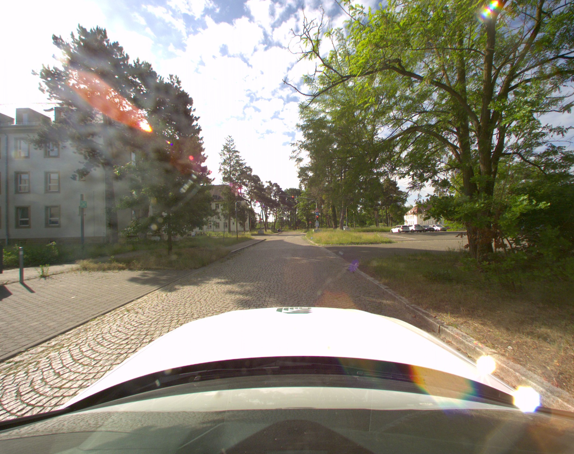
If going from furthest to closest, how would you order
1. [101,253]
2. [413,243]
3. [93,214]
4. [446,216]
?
[93,214]
[413,243]
[101,253]
[446,216]

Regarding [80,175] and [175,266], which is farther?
[80,175]

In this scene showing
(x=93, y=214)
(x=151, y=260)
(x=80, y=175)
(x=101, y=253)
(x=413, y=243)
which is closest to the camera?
(x=151, y=260)

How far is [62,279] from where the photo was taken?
731 centimetres

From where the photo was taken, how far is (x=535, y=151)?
702cm

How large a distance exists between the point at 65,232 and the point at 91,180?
230 inches

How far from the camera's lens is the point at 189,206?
11623mm

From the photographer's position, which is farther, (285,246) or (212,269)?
(285,246)

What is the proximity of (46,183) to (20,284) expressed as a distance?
75.5ft

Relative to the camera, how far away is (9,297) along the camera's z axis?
5.39 metres

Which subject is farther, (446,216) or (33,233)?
(33,233)

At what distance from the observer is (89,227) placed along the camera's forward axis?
71.0ft

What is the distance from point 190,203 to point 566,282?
47.1 feet

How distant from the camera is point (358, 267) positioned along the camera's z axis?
7.74 meters

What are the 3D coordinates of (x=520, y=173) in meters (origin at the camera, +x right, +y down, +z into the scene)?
(9.26, -2.09, 8.67)

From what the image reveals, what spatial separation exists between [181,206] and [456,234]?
1090 centimetres

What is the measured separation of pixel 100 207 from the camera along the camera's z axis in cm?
2162

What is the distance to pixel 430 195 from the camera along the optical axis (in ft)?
13.0

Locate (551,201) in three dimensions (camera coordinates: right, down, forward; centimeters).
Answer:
(617, -56, 508)

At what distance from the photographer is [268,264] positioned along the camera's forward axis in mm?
9109

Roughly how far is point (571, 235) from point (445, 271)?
3615 millimetres

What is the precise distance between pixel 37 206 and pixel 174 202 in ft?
73.6

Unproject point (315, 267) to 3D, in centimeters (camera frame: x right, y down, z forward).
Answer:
(93, 157, 824)
